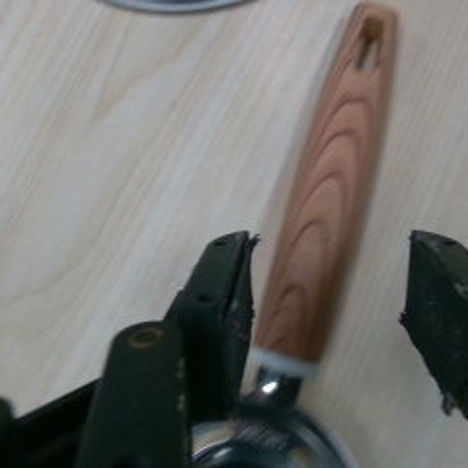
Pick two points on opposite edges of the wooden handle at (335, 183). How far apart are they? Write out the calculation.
Physical size ≈ 2.4 cm
Edges: (296, 173), (366, 192)
Apparent size = √((366 - 296)² + (192 - 173)²) = 73 px
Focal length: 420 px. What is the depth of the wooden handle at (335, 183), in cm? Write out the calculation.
Depth = focal length · physical size / apparent size = 420 · 2.4 / 73 = 13.8 cm
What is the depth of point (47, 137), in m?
0.154
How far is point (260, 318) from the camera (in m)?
0.139
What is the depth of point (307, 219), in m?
0.139
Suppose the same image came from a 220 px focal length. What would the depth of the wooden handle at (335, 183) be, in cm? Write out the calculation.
Depth = focal length · physical size / apparent size = 220 · 2.4 / 73 = 7.2 cm
